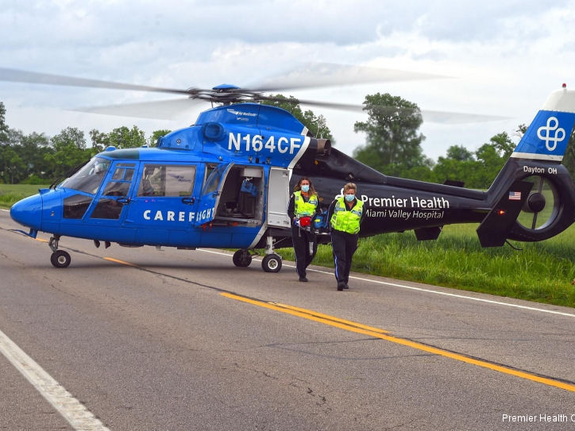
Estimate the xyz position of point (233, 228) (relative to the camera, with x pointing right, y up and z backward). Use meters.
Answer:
(-1.06, -0.25, -16.04)

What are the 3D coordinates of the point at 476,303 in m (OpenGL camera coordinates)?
(2.72, -1.27, -11.96)

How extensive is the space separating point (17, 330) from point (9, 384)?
8.17 feet

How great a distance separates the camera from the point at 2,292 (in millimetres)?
11880

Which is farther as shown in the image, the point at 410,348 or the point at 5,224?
the point at 5,224

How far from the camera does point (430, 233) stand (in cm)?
1720

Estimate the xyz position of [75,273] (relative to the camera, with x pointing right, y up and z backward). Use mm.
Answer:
(-3793, -1035, -14647)

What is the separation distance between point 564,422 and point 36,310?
6.79m

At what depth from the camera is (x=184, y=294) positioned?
12045mm

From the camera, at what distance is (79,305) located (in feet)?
35.0

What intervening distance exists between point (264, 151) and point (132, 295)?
512cm

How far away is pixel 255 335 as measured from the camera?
8.78 meters

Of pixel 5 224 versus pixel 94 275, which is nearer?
pixel 94 275

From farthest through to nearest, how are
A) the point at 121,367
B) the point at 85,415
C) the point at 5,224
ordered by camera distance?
1. the point at 5,224
2. the point at 121,367
3. the point at 85,415

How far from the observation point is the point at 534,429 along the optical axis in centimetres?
545

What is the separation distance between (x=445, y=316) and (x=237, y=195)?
6.78 meters

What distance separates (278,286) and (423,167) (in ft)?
75.2

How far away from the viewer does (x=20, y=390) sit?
625cm

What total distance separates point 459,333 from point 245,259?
8.27 metres

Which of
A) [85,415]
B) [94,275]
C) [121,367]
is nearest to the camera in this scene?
[85,415]

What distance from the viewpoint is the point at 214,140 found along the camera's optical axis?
631 inches

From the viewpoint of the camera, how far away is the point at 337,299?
11.9 m

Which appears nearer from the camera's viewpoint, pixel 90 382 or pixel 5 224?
pixel 90 382
